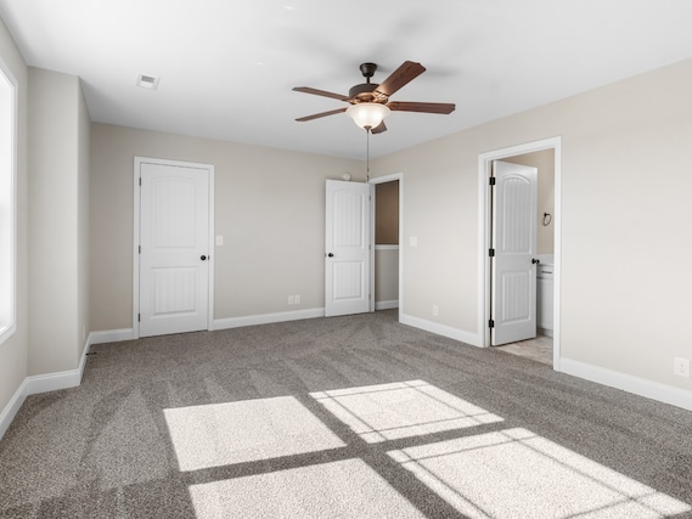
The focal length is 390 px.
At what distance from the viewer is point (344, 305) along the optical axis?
6020 millimetres

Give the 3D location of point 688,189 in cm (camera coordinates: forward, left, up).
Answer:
(275, -237, 49)

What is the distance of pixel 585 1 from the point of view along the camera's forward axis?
212 centimetres

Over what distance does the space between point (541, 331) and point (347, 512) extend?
164 inches

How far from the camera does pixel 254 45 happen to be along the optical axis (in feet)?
8.46

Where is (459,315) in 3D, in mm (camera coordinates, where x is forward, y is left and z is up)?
(4629, -1323, -656)

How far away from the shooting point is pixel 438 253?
491 centimetres

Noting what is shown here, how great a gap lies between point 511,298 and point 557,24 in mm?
2940

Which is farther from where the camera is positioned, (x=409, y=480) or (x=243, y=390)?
(x=243, y=390)

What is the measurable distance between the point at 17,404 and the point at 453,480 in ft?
9.20

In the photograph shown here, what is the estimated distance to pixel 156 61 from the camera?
2.82 m

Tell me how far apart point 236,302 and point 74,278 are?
2.26 meters

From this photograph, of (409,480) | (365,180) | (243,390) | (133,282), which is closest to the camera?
(409,480)

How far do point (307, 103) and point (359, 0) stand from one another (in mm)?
1603

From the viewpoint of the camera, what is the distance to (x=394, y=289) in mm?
6771

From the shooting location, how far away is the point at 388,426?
247 cm

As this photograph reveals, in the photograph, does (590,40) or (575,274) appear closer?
(590,40)

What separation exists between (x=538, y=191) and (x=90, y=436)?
217 inches

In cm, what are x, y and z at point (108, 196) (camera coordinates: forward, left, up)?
(432, 263, 70)

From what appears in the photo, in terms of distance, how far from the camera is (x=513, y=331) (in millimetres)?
4564

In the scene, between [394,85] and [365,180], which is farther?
[365,180]

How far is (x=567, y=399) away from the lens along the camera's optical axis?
9.56 feet

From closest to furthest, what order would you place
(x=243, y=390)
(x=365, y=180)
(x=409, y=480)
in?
(x=409, y=480)
(x=243, y=390)
(x=365, y=180)
